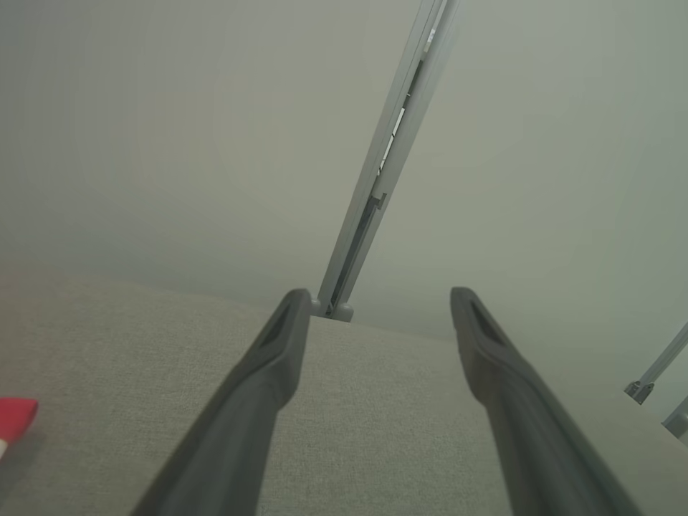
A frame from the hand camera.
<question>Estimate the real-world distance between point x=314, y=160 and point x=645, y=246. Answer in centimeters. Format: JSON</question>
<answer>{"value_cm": 83.6}</answer>
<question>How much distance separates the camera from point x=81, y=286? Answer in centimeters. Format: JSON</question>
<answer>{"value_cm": 40.0}</answer>
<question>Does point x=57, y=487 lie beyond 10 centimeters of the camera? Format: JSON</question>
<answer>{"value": true}</answer>
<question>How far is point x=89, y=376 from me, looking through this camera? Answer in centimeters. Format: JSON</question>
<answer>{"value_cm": 28.7}</answer>
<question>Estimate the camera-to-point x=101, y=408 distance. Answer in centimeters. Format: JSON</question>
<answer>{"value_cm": 26.4}</answer>
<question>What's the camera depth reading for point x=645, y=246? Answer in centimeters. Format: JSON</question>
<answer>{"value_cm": 79.6}</answer>
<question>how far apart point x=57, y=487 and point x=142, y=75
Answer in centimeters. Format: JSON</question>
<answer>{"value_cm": 58.0}</answer>
